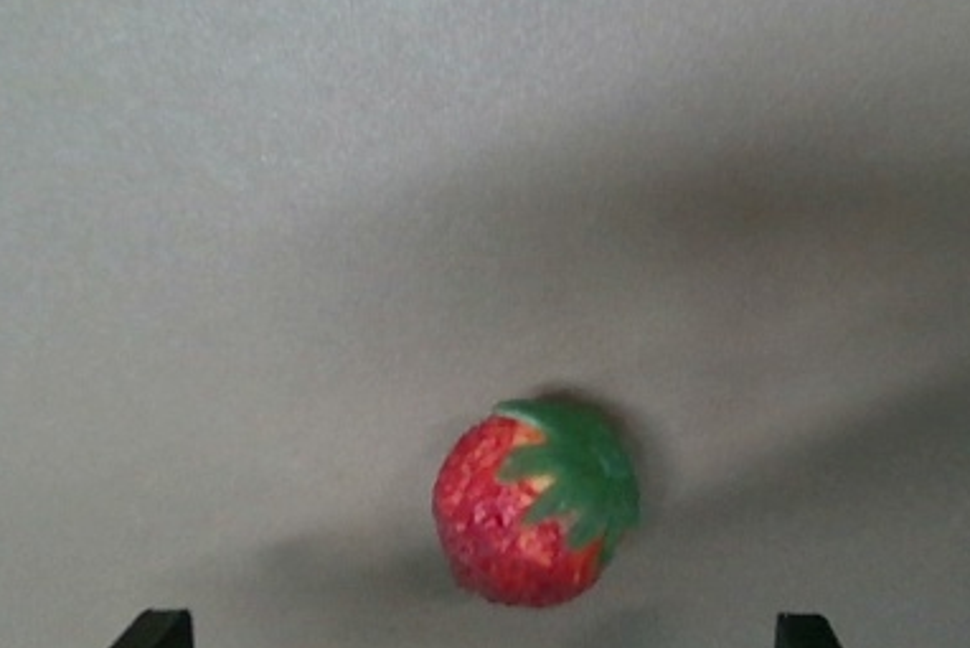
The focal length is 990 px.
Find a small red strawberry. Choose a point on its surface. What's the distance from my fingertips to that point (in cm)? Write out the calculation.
Where the fingertips would meet: at (486, 634), depth ≈ 16.4 cm
Small red strawberry: at (537, 481), depth ≈ 14.7 cm
Ahead = object depth - fingertip depth = 14.7 - 16.4 = -1.7 cm
Right of the fingertips ≈ 0.9 cm
Down from the fingertips ≈ -3.0 cm
Total distance = √(ahead² + right² + down²) = √((-1.7)² + 0.9² + (-3.0)²) = 3.6 cm
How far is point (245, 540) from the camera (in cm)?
17.7
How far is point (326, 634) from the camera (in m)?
0.179
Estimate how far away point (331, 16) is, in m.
0.159
